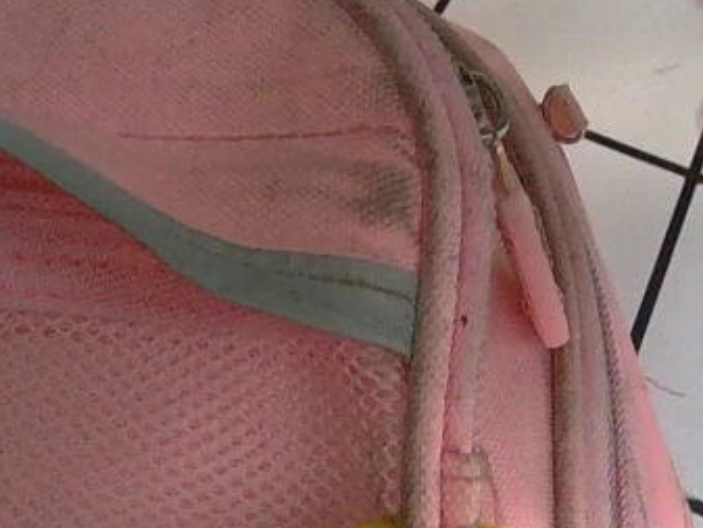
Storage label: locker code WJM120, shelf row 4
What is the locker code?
WJM120
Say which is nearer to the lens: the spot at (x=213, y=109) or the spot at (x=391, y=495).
The spot at (x=391, y=495).
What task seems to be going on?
Handling or inspecting a backpack
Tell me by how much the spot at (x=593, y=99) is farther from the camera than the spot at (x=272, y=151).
16 centimetres.
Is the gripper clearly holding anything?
No, the gripper isn't clearly seen holding anything.
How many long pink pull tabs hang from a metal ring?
There is one long pink pull tab hanging from a metal ring.
